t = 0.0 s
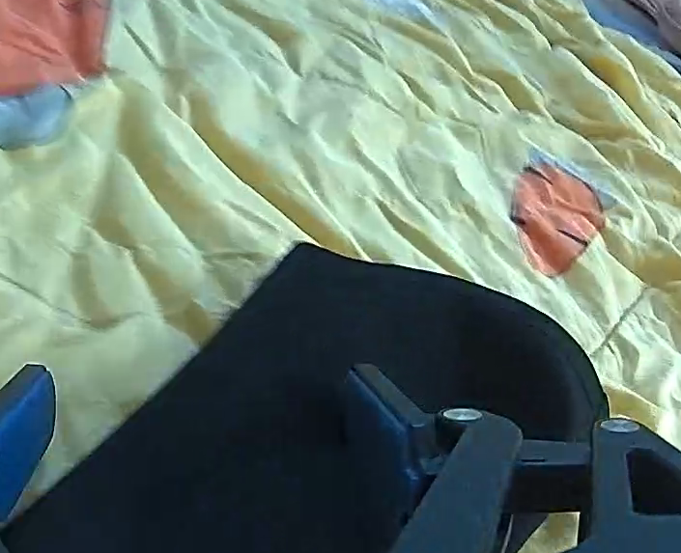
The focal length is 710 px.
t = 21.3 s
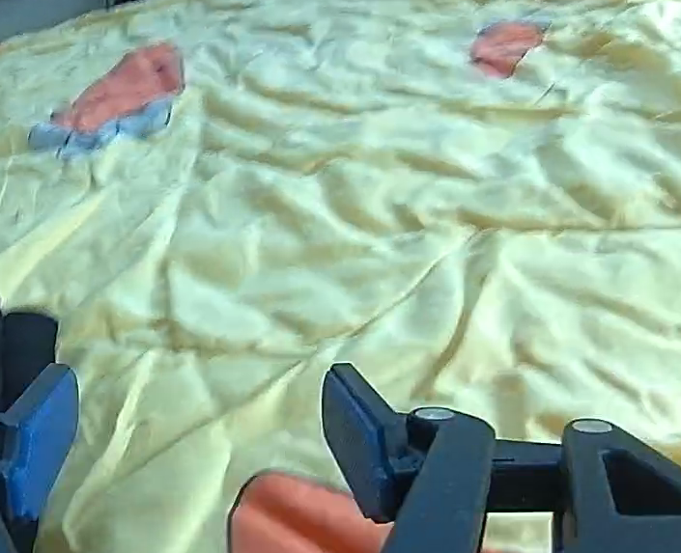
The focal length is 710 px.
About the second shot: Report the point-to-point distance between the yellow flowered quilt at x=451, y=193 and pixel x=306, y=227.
2.5 inches
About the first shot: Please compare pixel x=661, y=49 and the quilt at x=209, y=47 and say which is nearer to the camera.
The quilt at x=209, y=47
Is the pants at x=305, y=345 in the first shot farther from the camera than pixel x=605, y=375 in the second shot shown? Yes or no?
No
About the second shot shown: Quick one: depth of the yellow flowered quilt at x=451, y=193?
11.9 inches
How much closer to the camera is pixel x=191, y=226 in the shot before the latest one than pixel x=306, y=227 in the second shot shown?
2.6 inches
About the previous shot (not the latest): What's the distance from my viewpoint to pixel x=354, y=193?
10.9 inches
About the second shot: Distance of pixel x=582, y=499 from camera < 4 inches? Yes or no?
Yes
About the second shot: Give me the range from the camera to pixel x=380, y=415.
4.2 inches
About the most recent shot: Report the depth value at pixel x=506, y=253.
10.3 inches
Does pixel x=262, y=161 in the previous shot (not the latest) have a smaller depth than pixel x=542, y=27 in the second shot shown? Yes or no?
Yes
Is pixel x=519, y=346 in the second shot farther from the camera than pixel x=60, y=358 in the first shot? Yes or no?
Yes
